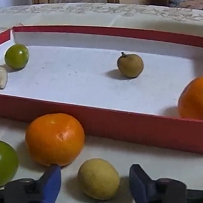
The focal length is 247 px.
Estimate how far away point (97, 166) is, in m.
0.146
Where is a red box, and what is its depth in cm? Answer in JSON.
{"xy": [155, 131], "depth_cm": 18.2}
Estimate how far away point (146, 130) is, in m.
0.184
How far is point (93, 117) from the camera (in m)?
0.191
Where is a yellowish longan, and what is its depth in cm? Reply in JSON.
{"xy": [99, 178], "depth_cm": 14.3}
